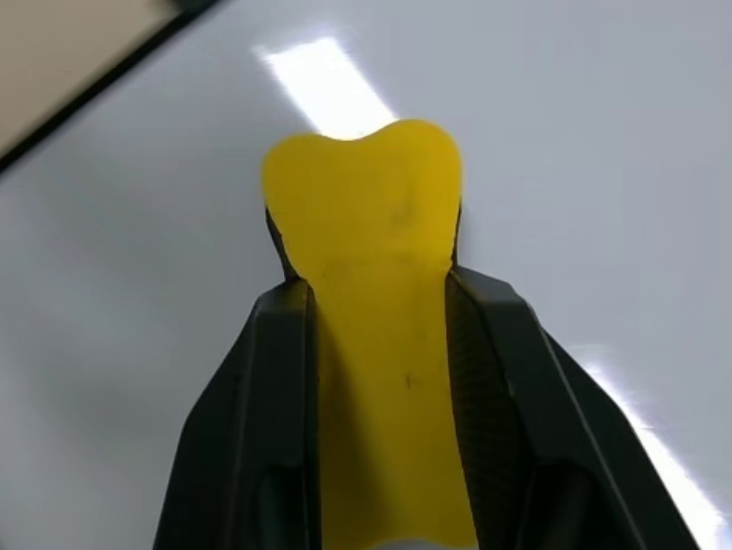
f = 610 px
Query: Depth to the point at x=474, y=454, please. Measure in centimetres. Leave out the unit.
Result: 8.4
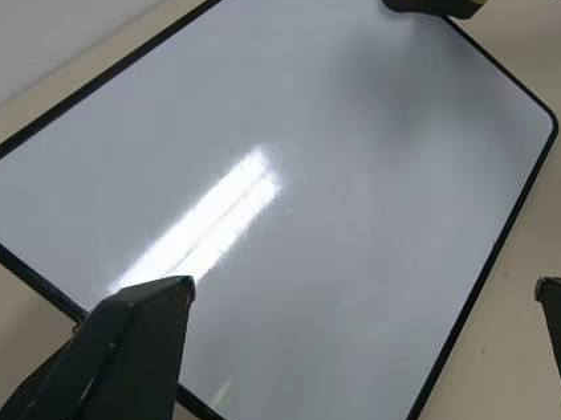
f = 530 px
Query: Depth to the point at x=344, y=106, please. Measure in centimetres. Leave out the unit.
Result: 26.4
